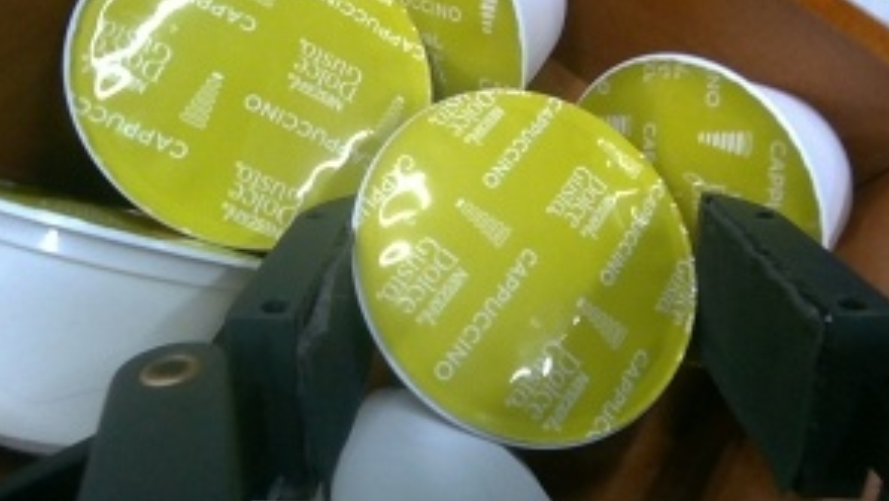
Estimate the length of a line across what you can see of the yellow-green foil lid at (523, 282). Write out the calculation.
Actual size ≈ 4.4 cm
Endpoints: (523, 92), (523, 447)
Apparent size = 447 − 92 = 355 px
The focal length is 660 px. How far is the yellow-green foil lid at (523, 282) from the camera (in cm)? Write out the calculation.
Depth = focal length × actual size ÷ apparent size = 660 × 4.4 ÷ 355 = 8.2 cm
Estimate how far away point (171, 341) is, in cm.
7.9
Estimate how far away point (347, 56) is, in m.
0.105
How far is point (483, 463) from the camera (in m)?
0.082
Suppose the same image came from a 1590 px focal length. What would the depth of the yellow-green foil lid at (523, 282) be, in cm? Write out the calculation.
Depth = focal length × actual size ÷ apparent size = 1590 × 4.4 ÷ 355 = 19.7 cm
